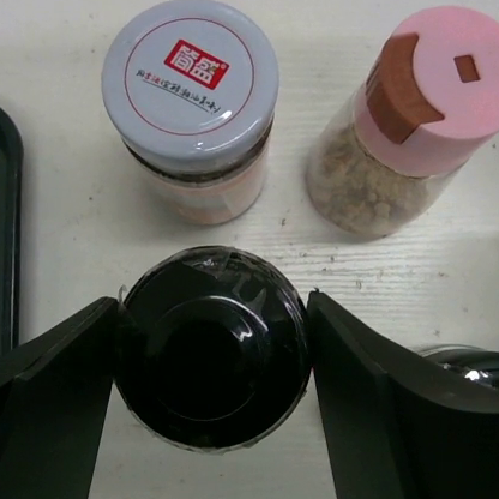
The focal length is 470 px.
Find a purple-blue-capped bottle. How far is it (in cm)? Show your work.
Pixel: (191, 73)
Opposite edges: (103, 98), (272, 121)
Span in pixels = sqrt((272 - 103)**2 + (121 - 98)**2) = 171 px
Actual span ~ 5.8 cm
Depth = focal length * actual span / span in pixels = 470 * 5.8 / 171 = 15.9 cm
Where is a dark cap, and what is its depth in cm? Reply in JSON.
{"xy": [497, 373], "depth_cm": 12.6}
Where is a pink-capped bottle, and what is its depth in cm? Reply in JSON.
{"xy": [443, 85], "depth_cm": 14.5}
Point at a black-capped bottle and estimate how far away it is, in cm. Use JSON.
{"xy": [215, 347], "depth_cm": 11.9}
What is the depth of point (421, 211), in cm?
22.8
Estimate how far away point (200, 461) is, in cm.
22.5
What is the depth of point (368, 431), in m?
0.09
